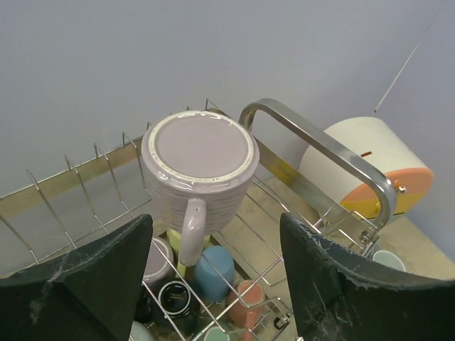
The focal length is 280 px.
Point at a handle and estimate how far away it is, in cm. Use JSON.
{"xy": [193, 229], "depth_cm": 20.2}
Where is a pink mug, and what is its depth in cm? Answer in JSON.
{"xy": [244, 316], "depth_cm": 43.7}
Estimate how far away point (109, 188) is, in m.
0.520
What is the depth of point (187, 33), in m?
0.380
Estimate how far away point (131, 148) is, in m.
0.309
